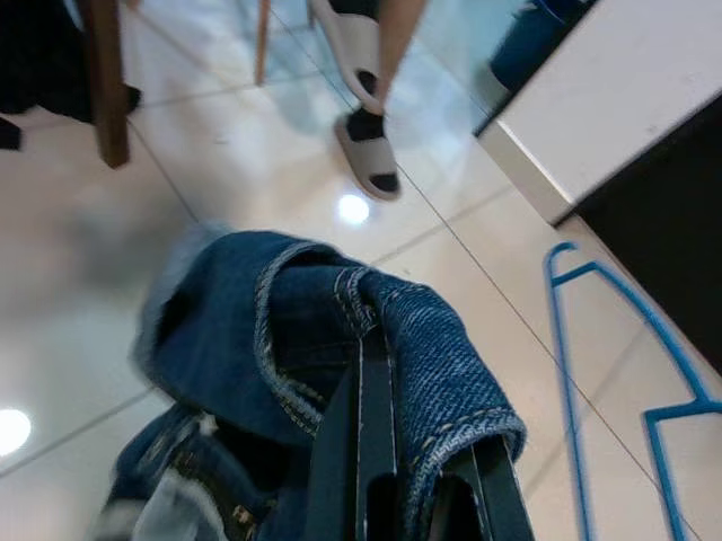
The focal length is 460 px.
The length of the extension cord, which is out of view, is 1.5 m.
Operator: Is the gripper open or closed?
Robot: The gripper appears to be closed on the fabric.
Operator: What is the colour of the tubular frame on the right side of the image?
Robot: The tubular frame is blue.
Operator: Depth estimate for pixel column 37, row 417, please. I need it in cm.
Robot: about 61.9cm
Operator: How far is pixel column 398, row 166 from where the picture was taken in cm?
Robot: about 114.6cm
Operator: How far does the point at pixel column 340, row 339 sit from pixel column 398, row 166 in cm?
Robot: about 106.0cm
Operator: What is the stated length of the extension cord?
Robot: The stated length of the extension cord is 1.5 m.
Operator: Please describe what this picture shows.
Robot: A gripper is at a piece of denim above a glossy tiled floor, with a blue tubular frame to the right and a person's feet in slippers in the background.
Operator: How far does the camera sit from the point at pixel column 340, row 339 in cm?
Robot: about 12.7cm
